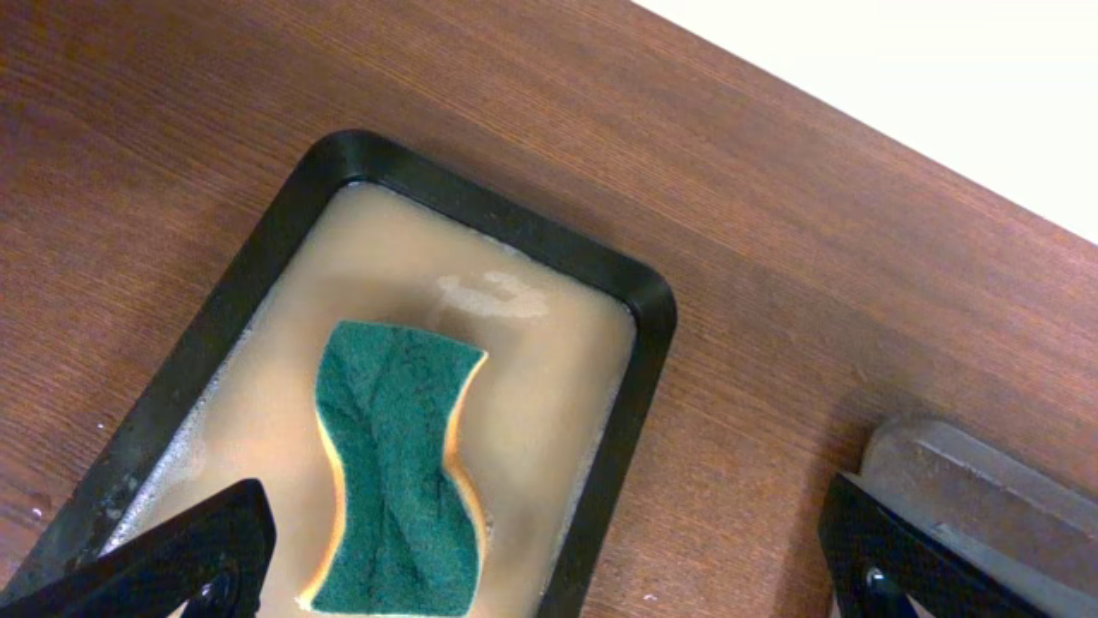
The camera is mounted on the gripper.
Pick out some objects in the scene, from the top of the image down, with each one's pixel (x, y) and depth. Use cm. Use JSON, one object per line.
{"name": "green cloth", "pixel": [386, 395], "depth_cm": 23.4}
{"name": "black tray", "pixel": [78, 534], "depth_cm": 20.5}

